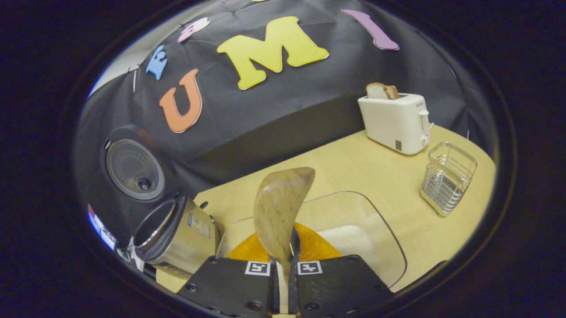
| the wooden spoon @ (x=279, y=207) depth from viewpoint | 8.3 centimeters |
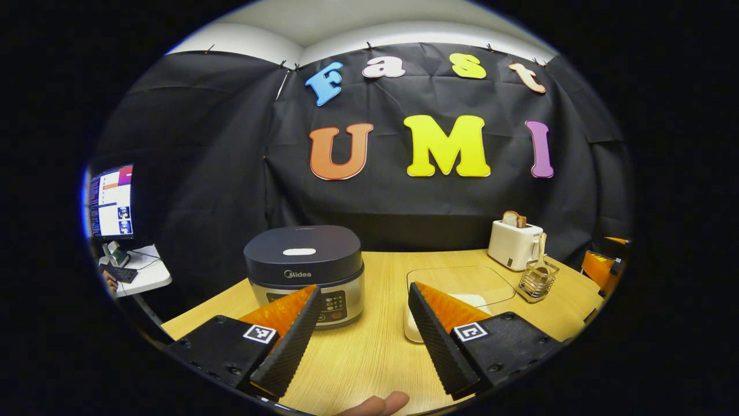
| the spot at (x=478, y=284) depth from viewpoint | 37.8 centimeters |
